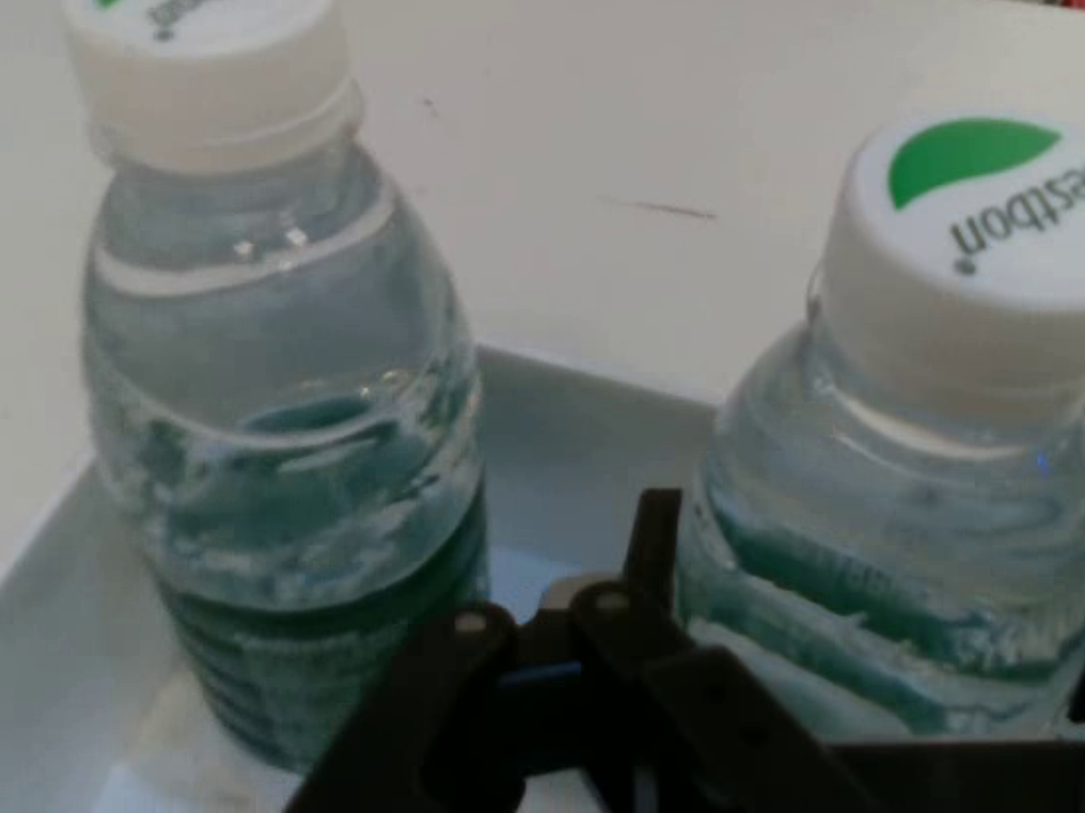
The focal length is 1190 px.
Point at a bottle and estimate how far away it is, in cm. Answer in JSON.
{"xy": [282, 369], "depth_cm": 16.3}
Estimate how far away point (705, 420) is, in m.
0.250
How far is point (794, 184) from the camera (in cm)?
42.1
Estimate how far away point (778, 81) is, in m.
0.461
